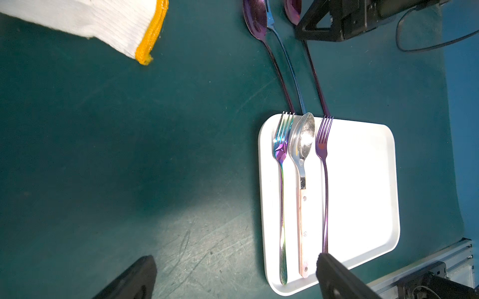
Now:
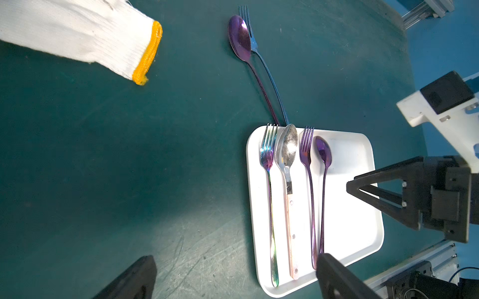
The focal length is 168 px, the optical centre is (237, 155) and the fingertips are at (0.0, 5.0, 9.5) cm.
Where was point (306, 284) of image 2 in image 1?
[316, 282]
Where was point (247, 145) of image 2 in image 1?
[259, 135]
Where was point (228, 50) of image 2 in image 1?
[241, 26]
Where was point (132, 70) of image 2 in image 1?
[134, 47]
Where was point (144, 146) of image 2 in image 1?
[148, 133]
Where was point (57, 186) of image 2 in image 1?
[56, 175]
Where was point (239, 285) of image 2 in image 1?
[247, 281]
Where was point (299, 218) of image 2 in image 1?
[312, 216]
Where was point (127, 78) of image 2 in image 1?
[130, 57]
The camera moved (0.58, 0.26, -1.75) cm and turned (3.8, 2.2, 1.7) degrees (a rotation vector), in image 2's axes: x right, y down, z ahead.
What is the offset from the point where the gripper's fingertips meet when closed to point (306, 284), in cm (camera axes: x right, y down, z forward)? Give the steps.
Same point in image 1: (316, 282)
Lens distortion: small, but non-square pixels can throw off triangulation
Estimated depth ≈ 24.1 cm
Right of the camera ≈ 9.9 cm
Down from the camera ≈ 17.3 cm
From the fingertips = (right, down, depth) - fingertips = (9.9, 17.3, 24.1) - (0.0, 5.0, 9.5) = (9.9, 12.3, 14.6) cm
Would closing now pinch that exact spot? no
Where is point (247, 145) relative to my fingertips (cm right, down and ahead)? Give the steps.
Same point in image 1: (259, 135)
Lens distortion: small
Without the rotation = (259, 135) rotated by (-3.8, -2.2, -1.7) degrees = (252, 146)
Parallax in x = 252 - 247 = 5 px, too small to triangulate
Estimated depth ≈ 23.0 cm
Right of the camera = (x - centre x) · depth / focal length = (247 - 237) · 23.0 / 168 = 1.4 cm
Down from the camera = (y - centre y) · depth / focal length = (145 - 155) · 23.0 / 168 = -1.4 cm
From the fingertips = (right, down, depth) - fingertips = (1.4, -1.4, 23.0) - (0.0, 5.0, 9.5) = (1.4, -6.4, 13.5) cm
Would closing now pinch that exact spot? no
